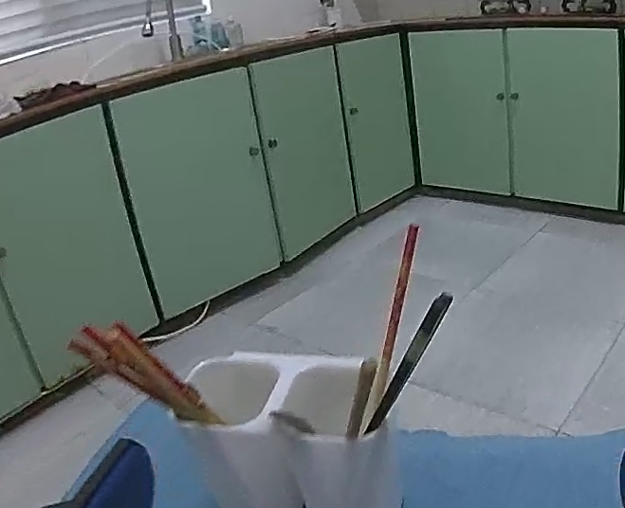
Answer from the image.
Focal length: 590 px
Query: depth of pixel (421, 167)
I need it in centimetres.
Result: 256.0 cm.
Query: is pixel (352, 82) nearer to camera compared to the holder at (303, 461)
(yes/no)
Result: No.
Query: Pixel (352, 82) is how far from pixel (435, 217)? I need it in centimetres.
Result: 64.6 cm.
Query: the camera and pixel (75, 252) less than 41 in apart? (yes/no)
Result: No.
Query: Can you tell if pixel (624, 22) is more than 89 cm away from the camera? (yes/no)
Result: Yes.
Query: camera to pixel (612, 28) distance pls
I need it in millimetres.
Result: 1712 mm.
